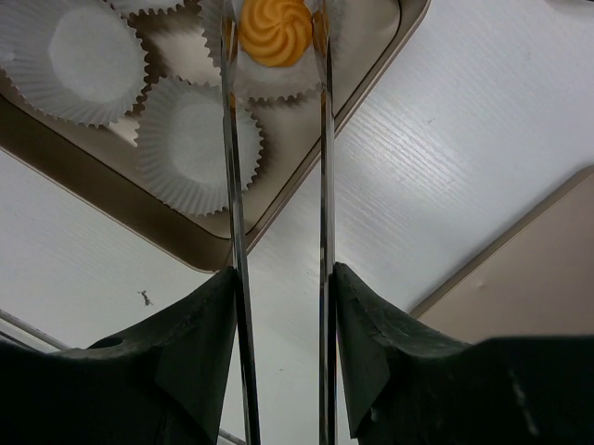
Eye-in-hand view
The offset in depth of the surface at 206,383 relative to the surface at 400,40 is -8.1 centimeters.
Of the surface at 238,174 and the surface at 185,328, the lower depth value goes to the surface at 185,328.
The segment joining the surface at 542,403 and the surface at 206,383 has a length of 7.3 centimeters.
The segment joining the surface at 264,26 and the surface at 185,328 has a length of 17.4 centimeters.
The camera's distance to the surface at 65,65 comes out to 20.8 centimeters.
